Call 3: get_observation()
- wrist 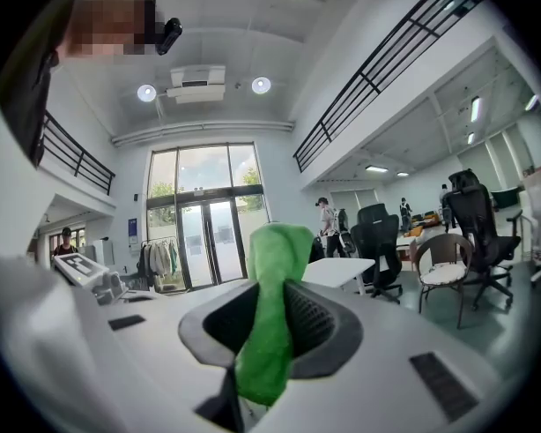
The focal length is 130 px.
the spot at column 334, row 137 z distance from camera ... 9.1 feet
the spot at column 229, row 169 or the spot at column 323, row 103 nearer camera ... the spot at column 323, row 103
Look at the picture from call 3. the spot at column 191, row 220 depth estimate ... 11.2 feet
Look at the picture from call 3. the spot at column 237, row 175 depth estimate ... 13.4 feet
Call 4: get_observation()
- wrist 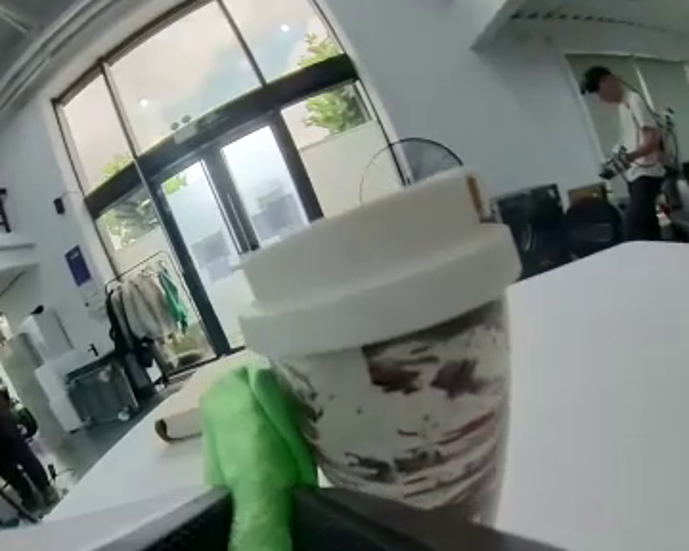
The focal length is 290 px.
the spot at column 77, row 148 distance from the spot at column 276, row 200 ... 9.6 feet
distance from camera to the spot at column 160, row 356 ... 10.4 feet
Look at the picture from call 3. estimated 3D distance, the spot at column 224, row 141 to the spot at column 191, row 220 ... 9.4 feet
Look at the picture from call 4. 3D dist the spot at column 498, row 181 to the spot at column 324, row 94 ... 6.5 feet
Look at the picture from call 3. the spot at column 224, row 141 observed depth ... 13.5 feet
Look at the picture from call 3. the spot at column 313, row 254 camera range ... 10.3 feet
